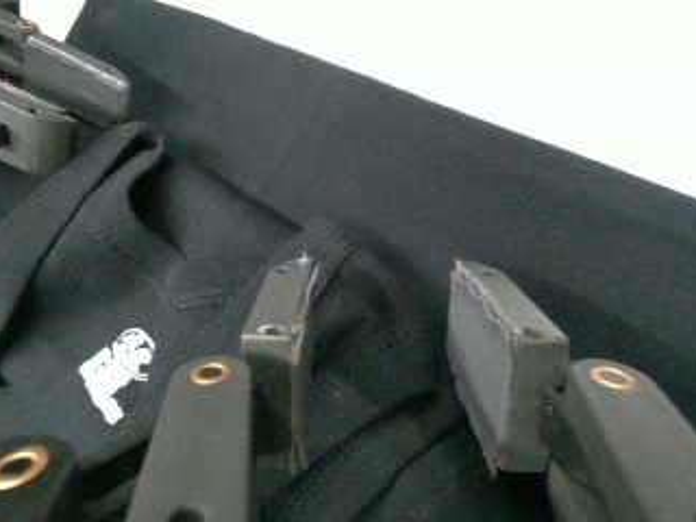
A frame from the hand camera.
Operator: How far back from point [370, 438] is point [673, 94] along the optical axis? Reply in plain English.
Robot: It's 4.6cm farther away.
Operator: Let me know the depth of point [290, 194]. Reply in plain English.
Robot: That's 16.4cm.
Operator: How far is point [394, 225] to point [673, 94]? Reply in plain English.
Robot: About 8.8cm, straight-line.
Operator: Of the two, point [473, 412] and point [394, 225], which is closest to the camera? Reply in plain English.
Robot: Point [473, 412], by the look of it.
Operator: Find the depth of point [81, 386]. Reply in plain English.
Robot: Point [81, 386] sits about 15.1cm away.
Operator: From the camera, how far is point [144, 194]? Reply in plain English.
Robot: I'd estimate 16.6cm.
